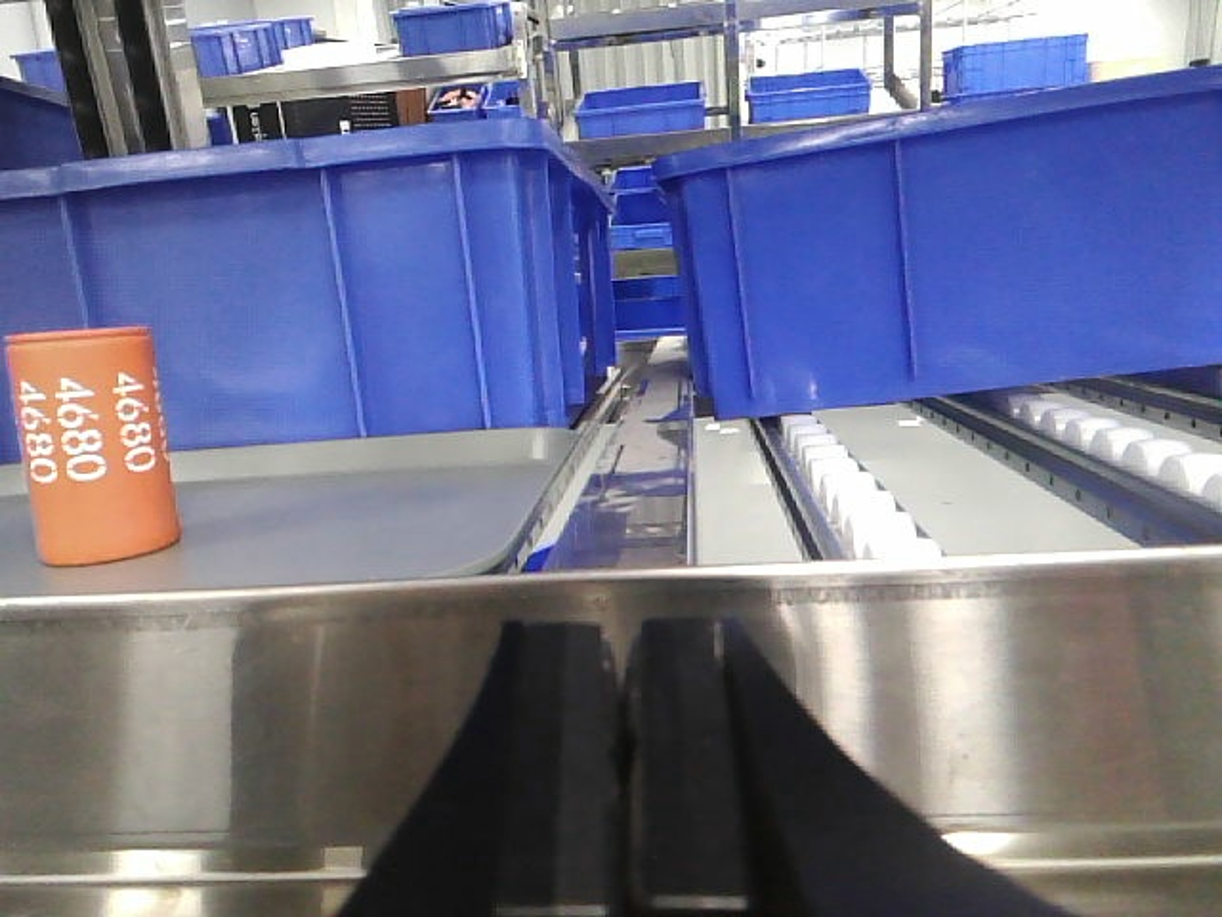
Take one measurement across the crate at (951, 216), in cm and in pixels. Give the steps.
Real span ≈ 16.9 cm
Edges: (936, 110), (976, 388)
Span in pixels = √((976 − 936)² + (388 − 110)²) = 281 px
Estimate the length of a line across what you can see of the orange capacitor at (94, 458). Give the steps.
Real span ≈ 8.4 cm
Edges: (76, 331), (110, 560)
Span in pixels = √((110 − 76)² + (560 − 331)²) = 232 px
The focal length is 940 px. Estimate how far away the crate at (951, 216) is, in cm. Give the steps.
Depth = focal length × real span ÷ span in pixels = 940 × 16.9 ÷ 281 = 56.5 cm
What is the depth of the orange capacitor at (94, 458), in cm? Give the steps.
Depth = focal length × real span ÷ span in pixels = 940 × 8.4 ÷ 232 = 34.0 cm
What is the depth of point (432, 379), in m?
0.500
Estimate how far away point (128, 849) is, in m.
0.242
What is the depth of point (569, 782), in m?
0.081
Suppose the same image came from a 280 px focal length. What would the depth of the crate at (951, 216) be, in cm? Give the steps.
Depth = focal length × real span ÷ span in pixels = 280 × 16.9 ÷ 281 = 16.8 cm
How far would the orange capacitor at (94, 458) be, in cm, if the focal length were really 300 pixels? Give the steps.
Depth = focal length × real span ÷ span in pixels = 300 × 8.4 ÷ 232 = 10.9 cm
